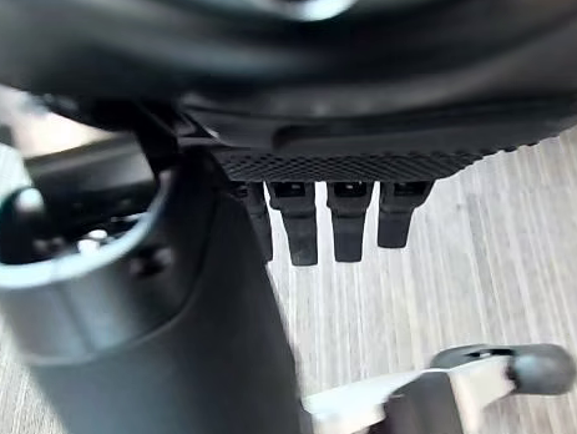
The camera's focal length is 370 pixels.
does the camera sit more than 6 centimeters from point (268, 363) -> yes
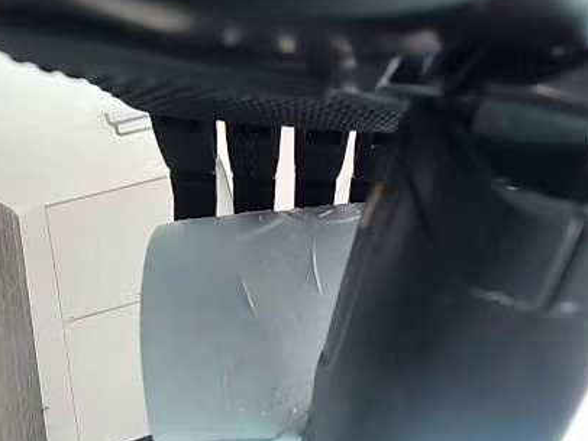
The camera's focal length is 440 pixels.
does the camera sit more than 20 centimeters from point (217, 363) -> no
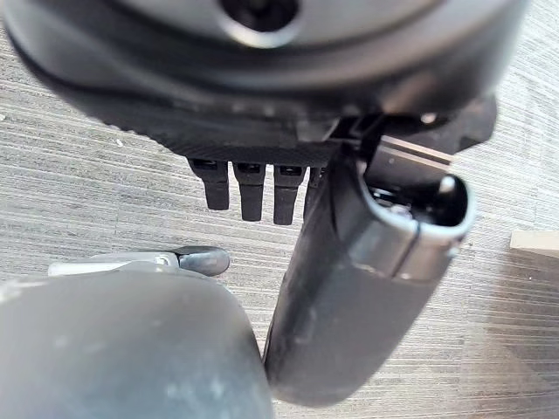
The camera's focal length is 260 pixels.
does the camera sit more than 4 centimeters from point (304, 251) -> yes
